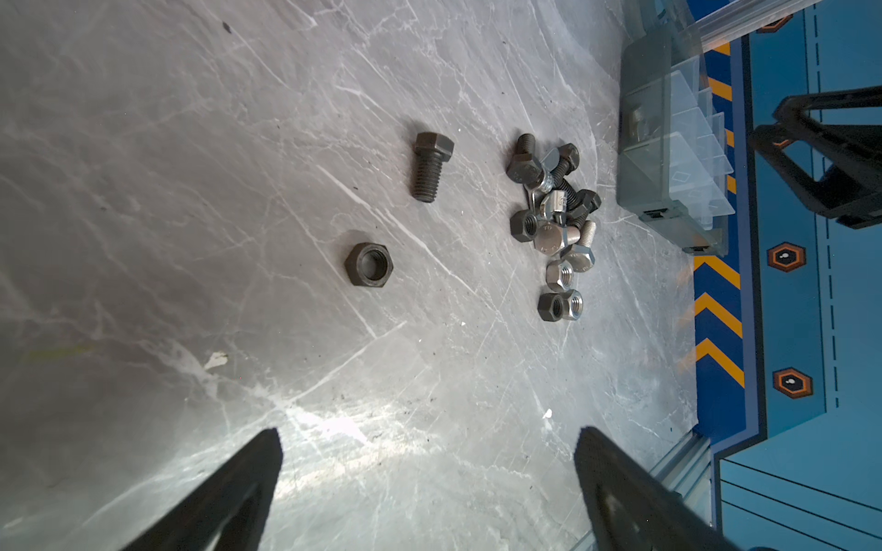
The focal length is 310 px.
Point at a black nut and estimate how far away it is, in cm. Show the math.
Position in the image: (369, 261)
Opposite edges: (344, 262), (392, 266)
Size in pixels = √((392 - 344)² + (266 - 262)²) = 48 px
Real size ≈ 2.4 cm
Distance from the camera = focal length · real size / size in pixels = 310 · 2.4 / 48 = 15.5 cm
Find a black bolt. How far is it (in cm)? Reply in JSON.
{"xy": [433, 148], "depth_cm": 16.9}
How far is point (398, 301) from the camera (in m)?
0.18
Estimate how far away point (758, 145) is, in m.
0.28
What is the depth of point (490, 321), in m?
0.22
